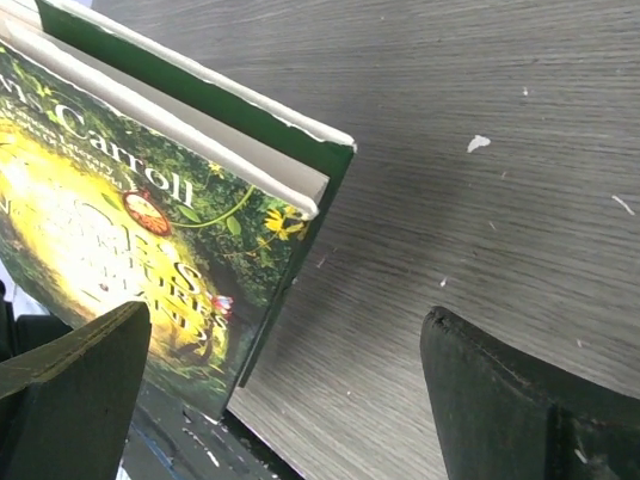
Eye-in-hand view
To line up with the book @ x=148, y=182, the gripper must shift left.
In the pointing direction, the distance still to close between the jaws and the book @ x=148, y=182 is 0.020 meters.
